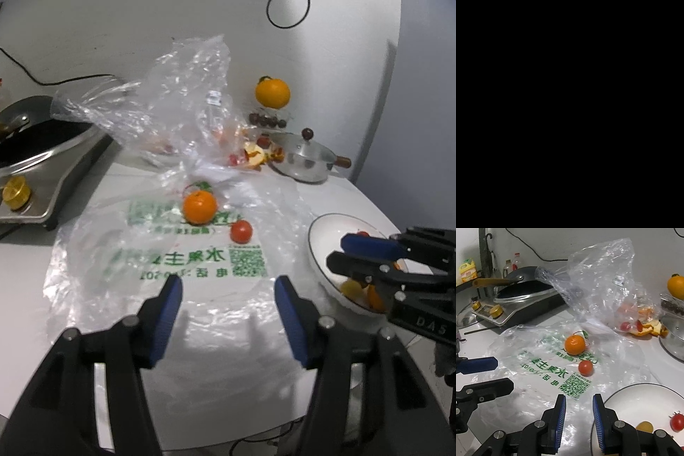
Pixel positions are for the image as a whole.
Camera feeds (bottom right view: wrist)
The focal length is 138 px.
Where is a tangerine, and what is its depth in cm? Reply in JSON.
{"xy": [575, 345], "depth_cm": 28.3}
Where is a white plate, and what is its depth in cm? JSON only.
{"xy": [648, 401], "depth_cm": 20.0}
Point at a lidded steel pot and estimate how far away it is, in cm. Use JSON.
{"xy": [683, 343], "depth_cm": 25.7}
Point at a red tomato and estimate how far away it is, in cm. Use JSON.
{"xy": [678, 422], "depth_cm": 15.2}
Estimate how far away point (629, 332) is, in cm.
37.7
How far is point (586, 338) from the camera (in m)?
0.299
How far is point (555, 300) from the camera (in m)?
0.460
